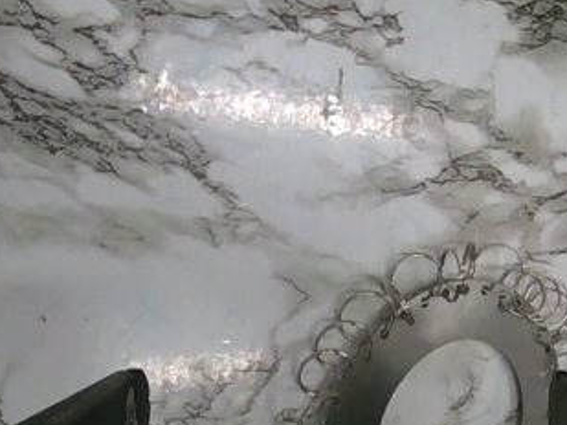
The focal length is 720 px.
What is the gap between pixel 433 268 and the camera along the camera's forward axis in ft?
0.975

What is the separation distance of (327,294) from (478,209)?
79 mm

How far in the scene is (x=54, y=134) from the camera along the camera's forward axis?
227 millimetres

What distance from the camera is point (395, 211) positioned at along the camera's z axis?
0.935 ft

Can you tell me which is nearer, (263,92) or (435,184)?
(263,92)

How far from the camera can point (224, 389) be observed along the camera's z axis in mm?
261

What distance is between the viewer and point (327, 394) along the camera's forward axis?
11.04 inches

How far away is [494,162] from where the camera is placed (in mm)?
304

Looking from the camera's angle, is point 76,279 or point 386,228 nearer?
point 76,279

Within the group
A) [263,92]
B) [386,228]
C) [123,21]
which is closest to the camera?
[123,21]

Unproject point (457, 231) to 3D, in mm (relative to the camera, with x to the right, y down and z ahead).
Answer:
(74, 8, 300)

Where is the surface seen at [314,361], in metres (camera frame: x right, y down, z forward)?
(0.012, 0.058, 0.277)

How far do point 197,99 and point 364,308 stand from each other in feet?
0.337

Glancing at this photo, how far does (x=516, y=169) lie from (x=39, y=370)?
0.207 meters

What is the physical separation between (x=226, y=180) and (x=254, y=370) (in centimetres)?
7.1

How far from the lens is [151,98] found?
0.239 meters

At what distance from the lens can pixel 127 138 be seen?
23.7 centimetres

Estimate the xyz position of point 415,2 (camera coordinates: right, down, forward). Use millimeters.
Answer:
(50, -79, 277)

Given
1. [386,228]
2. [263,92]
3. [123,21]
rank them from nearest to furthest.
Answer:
[123,21], [263,92], [386,228]

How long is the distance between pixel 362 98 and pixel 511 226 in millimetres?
96

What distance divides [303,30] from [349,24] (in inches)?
0.73

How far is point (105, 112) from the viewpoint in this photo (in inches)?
9.17

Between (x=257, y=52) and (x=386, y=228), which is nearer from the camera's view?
(x=257, y=52)
